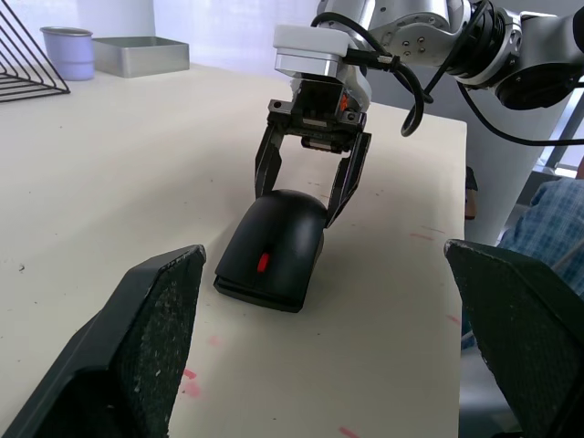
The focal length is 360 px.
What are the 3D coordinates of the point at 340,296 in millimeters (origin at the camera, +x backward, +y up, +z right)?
(-229, -50, 30)

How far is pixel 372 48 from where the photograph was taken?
0.808 ft

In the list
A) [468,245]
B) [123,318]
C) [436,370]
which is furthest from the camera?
[436,370]

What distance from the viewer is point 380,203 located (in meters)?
0.35

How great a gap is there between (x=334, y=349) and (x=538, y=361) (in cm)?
13.6

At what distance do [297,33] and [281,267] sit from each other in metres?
0.14

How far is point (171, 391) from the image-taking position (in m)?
0.08

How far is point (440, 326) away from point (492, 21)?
0.25 m

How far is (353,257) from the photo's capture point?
26.5 cm

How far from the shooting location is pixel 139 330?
62mm

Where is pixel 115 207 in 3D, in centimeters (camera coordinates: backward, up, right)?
(-28.6, 0.9, -14.4)

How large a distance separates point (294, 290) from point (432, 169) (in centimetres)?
30.8

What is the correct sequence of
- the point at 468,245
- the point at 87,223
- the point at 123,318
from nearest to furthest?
the point at 123,318
the point at 468,245
the point at 87,223

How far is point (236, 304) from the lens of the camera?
21.2 centimetres

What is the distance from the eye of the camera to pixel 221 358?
0.18 m

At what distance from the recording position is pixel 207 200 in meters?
0.31

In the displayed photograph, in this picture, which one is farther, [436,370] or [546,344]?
[436,370]

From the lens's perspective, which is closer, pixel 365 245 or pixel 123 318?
pixel 123 318

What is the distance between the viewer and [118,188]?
31.3 centimetres

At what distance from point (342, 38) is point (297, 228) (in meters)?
0.12

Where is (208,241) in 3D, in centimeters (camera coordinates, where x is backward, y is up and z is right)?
(-26.3, -1.7, -6.3)

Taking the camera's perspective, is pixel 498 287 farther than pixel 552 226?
No

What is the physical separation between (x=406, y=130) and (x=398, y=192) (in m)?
0.10
